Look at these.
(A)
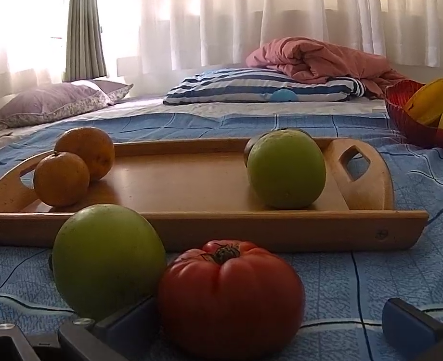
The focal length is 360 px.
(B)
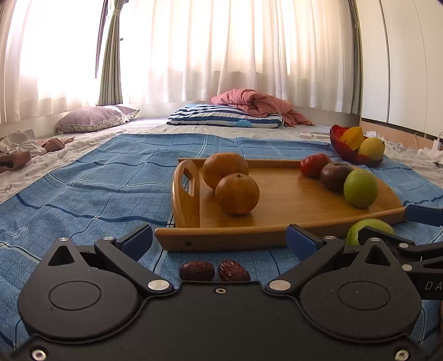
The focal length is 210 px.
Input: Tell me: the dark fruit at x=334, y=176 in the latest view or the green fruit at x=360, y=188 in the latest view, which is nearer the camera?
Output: the green fruit
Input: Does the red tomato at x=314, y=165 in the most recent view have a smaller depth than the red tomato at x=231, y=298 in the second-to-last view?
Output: no
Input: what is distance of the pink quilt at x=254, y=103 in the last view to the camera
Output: 1209mm
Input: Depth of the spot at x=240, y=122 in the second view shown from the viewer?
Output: 1179mm
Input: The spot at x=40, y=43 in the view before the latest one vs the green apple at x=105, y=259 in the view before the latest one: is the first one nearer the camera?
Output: no
